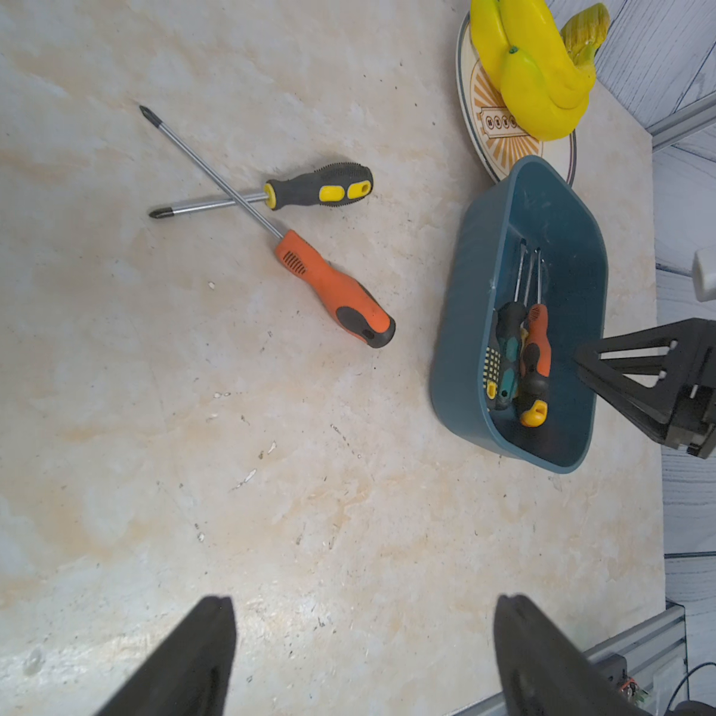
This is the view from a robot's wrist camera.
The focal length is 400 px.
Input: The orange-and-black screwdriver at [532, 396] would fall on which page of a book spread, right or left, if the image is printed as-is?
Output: Right
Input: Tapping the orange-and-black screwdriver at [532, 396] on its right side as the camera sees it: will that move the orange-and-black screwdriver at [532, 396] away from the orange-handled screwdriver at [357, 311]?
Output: No
